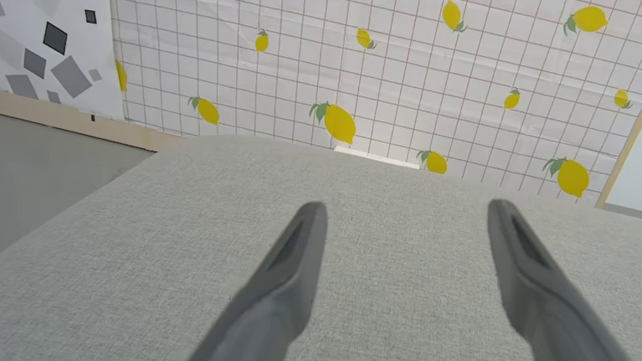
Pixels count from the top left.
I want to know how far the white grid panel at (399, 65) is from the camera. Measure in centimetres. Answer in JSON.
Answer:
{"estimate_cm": 91.7}
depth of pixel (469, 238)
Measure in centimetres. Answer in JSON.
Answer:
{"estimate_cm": 35.6}
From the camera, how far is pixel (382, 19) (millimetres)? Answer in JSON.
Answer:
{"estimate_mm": 885}
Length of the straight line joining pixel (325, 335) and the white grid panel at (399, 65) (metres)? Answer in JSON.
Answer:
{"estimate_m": 0.769}
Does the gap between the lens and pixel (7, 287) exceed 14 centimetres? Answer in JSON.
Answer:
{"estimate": true}
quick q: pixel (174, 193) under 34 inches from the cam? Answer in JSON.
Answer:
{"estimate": true}
